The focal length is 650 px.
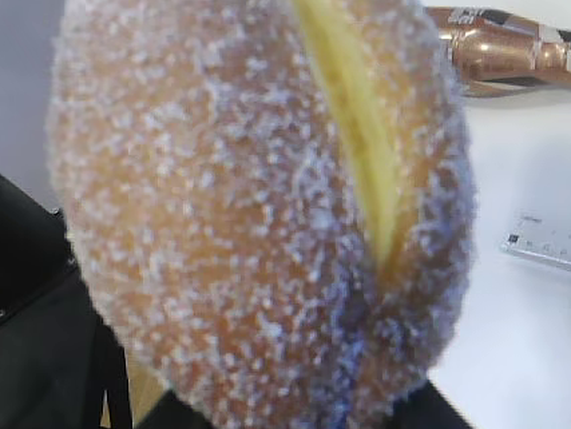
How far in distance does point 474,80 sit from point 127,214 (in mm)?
415

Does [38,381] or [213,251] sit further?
[38,381]

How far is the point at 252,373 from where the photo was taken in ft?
0.268

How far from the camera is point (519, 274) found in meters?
0.394

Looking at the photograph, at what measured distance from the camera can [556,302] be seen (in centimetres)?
37.4

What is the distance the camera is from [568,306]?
0.370m

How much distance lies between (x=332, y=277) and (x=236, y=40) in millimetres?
32

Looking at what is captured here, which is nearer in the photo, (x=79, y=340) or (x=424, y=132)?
(x=424, y=132)

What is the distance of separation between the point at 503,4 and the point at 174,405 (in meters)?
0.504

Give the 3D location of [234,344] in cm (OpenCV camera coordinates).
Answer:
(-0.6, 1.6, 8.0)

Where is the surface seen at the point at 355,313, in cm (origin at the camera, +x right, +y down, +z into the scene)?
(0.9, 1.3, 8.3)

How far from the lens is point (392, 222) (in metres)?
0.084

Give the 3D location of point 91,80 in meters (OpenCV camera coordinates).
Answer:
(-0.025, -0.017, 0.086)

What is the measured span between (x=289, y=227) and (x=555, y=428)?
1.038ft

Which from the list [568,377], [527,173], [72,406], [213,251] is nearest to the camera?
[213,251]

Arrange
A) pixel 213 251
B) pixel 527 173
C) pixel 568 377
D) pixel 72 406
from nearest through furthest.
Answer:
1. pixel 213 251
2. pixel 568 377
3. pixel 527 173
4. pixel 72 406

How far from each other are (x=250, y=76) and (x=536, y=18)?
18.74 inches

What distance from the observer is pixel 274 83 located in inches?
3.21

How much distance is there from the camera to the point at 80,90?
86 millimetres

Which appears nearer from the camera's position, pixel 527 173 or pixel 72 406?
pixel 527 173

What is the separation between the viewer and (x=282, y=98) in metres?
0.081

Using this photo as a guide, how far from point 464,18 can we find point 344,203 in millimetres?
413

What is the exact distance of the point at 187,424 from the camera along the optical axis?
8.9 centimetres
